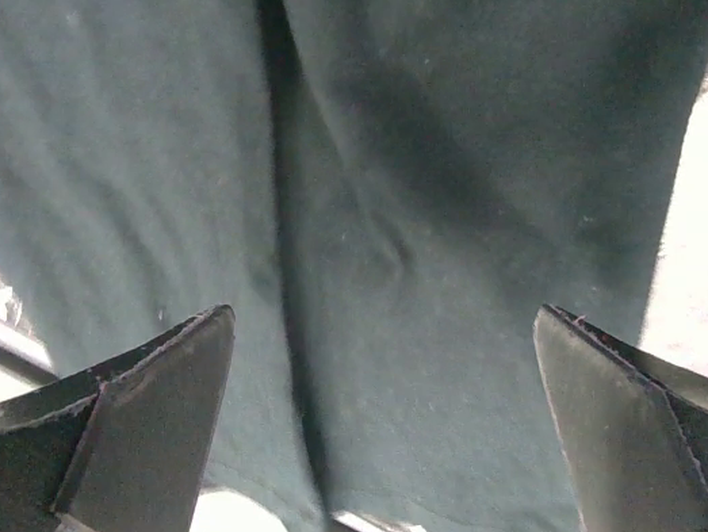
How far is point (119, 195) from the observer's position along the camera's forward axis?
0.606ft

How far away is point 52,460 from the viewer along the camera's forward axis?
73mm

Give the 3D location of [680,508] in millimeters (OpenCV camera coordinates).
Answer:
(48, 36, 75)

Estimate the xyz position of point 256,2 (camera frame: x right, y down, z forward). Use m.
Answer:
(-0.024, -0.065, 0.130)

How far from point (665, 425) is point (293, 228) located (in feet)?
0.406

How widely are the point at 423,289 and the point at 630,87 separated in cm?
8.8

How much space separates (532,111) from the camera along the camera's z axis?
13.2cm

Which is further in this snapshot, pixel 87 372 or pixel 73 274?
pixel 73 274

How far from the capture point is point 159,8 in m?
0.138

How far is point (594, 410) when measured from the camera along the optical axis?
0.106 metres

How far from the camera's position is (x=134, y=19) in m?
0.141

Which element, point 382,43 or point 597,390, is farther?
point 382,43

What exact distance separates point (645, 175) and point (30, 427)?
143 millimetres

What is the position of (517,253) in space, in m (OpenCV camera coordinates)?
(0.051, -0.004, 0.161)

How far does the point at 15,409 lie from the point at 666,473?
10.0 centimetres

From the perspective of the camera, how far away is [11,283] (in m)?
0.227

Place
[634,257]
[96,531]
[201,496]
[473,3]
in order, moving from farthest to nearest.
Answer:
[201,496]
[634,257]
[473,3]
[96,531]

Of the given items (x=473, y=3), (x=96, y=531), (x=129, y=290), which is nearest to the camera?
(x=96, y=531)

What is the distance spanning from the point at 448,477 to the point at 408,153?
0.554 feet

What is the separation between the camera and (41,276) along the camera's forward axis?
220 mm

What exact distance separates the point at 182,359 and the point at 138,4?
3.64 inches

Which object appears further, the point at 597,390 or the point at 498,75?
the point at 498,75

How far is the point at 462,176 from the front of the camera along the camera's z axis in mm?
148
